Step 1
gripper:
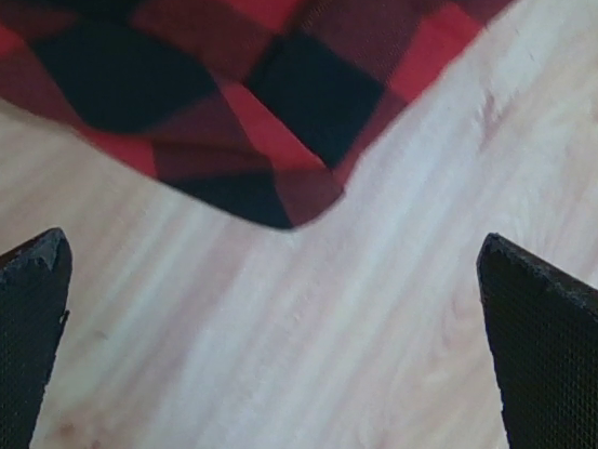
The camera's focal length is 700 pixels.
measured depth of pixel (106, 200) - 24 cm.
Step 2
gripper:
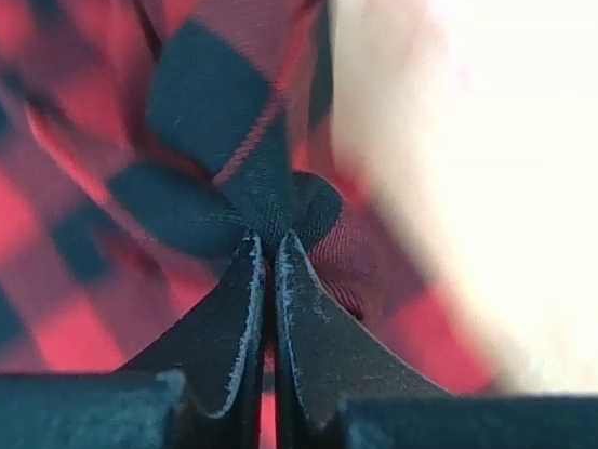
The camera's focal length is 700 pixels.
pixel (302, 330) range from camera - 9 cm.
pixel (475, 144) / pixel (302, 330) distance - 19 cm.
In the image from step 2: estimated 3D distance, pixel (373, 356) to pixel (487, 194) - 19 cm.
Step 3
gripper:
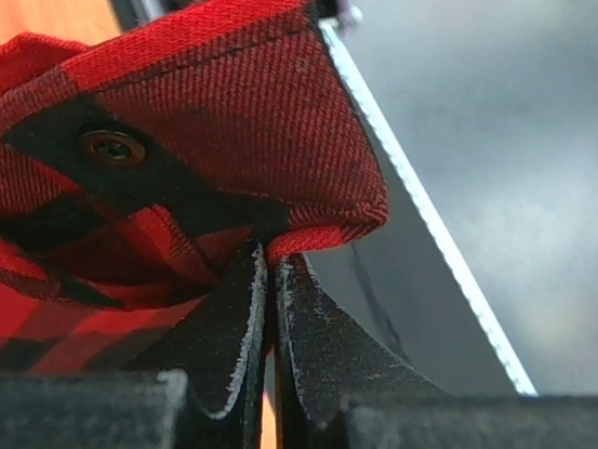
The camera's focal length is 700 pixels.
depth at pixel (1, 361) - 35 cm.
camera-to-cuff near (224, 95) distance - 10 cm.
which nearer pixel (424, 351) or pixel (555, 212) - Pixel (424, 351).
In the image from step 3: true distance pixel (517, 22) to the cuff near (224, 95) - 53 cm.
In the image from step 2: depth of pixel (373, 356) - 9 cm.
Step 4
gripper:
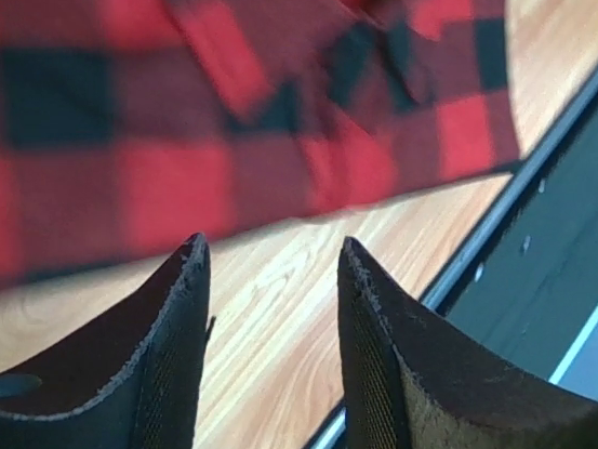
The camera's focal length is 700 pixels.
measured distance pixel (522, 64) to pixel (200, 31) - 22 cm.
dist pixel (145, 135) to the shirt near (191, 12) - 5 cm.
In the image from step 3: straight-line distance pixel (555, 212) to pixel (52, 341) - 34 cm.
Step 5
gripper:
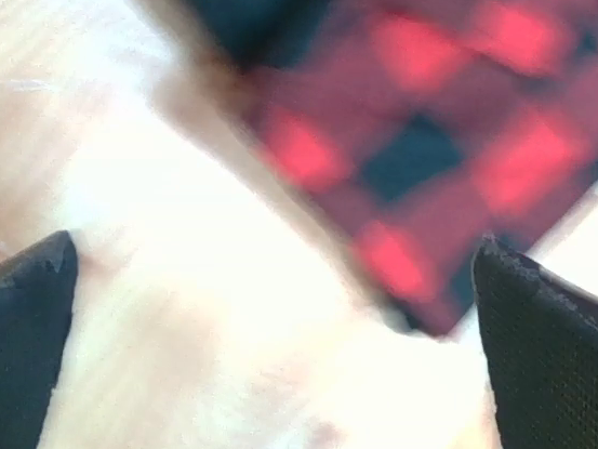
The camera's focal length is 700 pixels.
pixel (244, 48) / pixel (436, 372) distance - 19 cm.
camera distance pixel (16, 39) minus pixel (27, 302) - 9 cm.
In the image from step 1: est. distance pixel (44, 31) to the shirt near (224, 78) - 6 cm.
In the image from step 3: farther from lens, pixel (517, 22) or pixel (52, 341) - Pixel (517, 22).
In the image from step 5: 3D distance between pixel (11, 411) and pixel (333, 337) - 20 cm.
